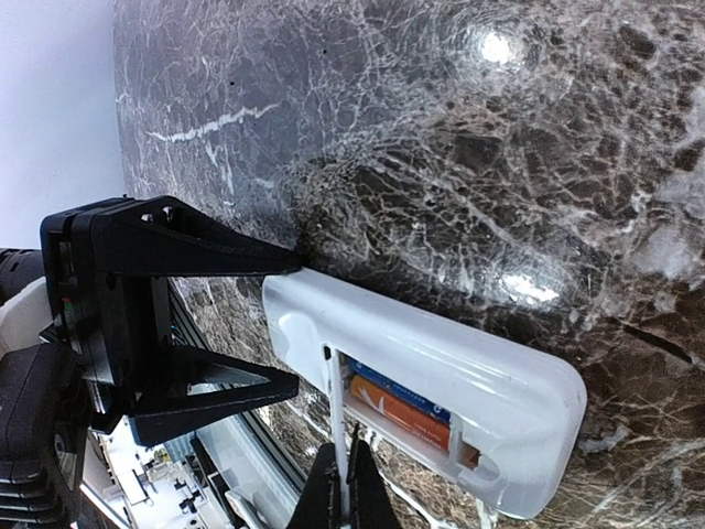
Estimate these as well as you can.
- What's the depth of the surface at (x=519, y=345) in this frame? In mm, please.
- Looks like 83 mm.
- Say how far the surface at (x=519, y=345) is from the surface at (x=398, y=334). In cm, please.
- approx 3 cm
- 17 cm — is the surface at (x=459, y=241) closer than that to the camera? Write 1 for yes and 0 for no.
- 1
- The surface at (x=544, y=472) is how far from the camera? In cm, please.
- Around 7 cm.
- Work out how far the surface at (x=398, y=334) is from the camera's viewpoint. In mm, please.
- I'd estimate 103 mm.
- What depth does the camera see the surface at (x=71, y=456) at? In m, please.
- Somewhere near 0.08 m.
